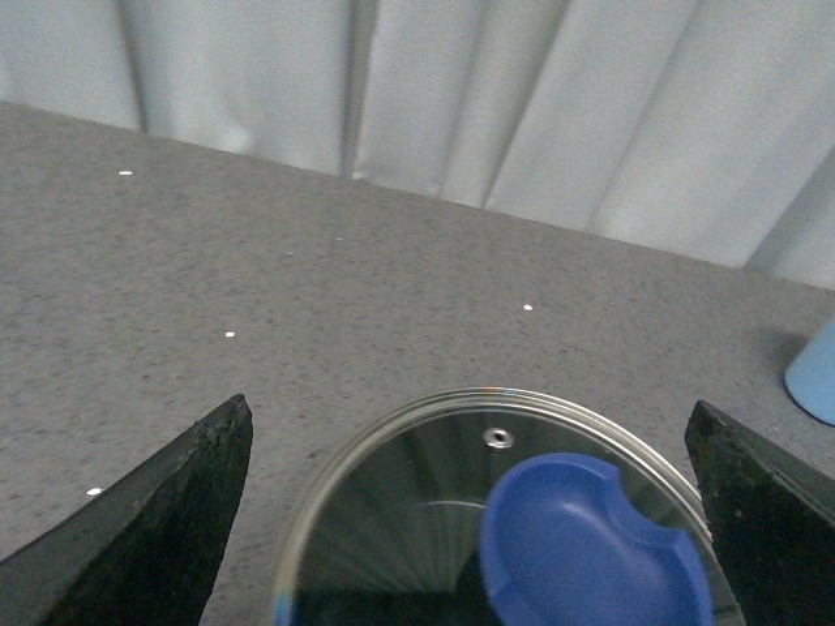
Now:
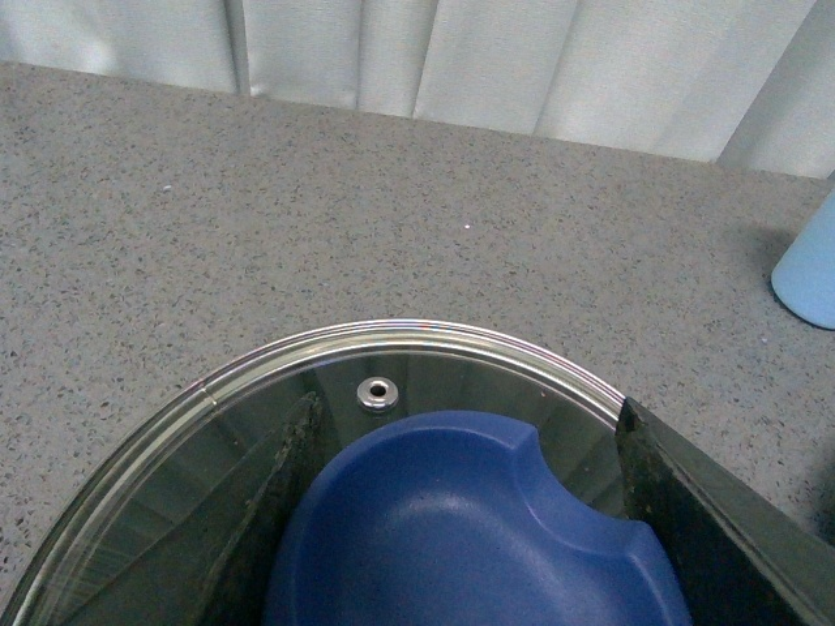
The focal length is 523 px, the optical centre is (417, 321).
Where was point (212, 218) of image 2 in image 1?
[324, 282]
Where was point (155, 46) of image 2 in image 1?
[285, 136]
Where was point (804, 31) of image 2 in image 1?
[821, 170]
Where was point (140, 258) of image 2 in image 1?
[270, 310]
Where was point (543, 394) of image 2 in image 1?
[607, 452]
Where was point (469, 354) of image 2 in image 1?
[552, 417]
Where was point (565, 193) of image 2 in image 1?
[610, 285]
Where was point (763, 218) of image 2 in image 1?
[782, 322]
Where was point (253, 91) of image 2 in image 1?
[355, 177]
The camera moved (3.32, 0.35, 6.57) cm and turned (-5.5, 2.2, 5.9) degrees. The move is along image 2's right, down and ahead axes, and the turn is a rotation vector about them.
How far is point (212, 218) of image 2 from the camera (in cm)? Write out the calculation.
Match in image 1: (324, 282)
Lens distortion: small
Without the rotation = (324, 282) rotated by (5.5, -2.2, -5.9) degrees = (296, 242)
Parallax in x = 296 - 212 = 84 px
Pixels from centre = 296 - 417 = -121 px
Depth = (focal length × move right - pixels from centre × move ahead) / parallax = (523 × 3.32 - (-121) × 6.57) / 84 = (1736.36 - (-794.97)) / 84 = 2531.33 / 84 = 30.1 cm
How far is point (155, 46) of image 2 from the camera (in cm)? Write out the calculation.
Match in image 1: (285, 136)
Lens distortion: small
Without the rotation = (285, 136) rotated by (5.5, -2.2, -5.9) degrees = (236, 92)
Parallax in x = 236 - 155 = 81 px
Pixels from centre = 236 - 417 = -181 px
Depth = (focal length × move right - pixels from centre × move ahead) / parallax = (523 × 3.32 - (-181) × 6.57) / 81 = (1736.36 - (-1189.17)) / 81 = 2925.53 / 81 = 36.1 cm
